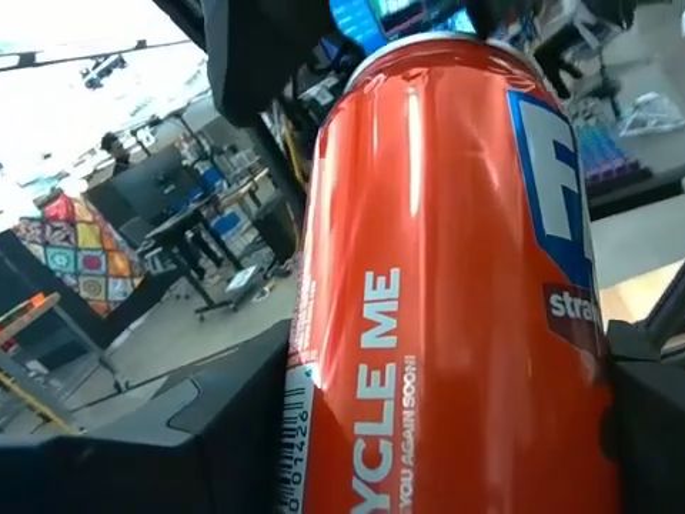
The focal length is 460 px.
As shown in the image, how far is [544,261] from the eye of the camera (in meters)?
0.075

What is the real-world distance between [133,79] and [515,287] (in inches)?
214.92

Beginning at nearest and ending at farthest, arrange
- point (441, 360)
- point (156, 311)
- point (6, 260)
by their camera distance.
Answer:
point (441, 360), point (6, 260), point (156, 311)

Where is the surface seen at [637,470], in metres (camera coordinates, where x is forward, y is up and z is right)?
(0.070, -0.035, 0.048)

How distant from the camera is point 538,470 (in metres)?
0.062

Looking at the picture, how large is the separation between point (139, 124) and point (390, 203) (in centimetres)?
546.6

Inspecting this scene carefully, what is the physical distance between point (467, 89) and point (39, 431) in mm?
4787

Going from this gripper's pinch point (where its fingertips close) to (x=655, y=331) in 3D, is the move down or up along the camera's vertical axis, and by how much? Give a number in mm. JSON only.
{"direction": "down", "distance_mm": 53}

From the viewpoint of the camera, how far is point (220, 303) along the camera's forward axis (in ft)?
14.046

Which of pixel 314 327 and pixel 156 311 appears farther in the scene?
pixel 156 311

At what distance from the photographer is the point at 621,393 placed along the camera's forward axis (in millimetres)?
73

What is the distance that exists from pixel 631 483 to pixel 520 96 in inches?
2.81

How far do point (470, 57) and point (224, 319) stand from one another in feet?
13.677

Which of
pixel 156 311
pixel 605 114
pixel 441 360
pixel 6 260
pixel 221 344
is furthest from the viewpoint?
pixel 156 311

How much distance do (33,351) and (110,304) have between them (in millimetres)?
1282

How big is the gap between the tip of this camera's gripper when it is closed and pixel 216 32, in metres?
0.107

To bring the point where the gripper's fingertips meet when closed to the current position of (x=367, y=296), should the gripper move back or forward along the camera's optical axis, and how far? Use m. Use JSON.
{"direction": "back", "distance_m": 0.031}

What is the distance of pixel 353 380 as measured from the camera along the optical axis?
7.2 centimetres

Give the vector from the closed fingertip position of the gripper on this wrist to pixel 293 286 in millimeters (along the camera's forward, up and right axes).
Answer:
(3733, -220, -413)

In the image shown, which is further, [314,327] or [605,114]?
[605,114]

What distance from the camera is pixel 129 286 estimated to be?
18.028ft

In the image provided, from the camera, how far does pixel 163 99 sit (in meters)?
4.928

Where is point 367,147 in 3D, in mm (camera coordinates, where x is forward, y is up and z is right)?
(89, 21, 5)

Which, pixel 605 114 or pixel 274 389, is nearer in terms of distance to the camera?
pixel 274 389

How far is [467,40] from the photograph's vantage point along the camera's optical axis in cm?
9.6

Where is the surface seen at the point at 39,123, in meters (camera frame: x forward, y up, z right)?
(4.758, 1.286, -2.905)

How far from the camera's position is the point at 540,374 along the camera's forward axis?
0.067 metres
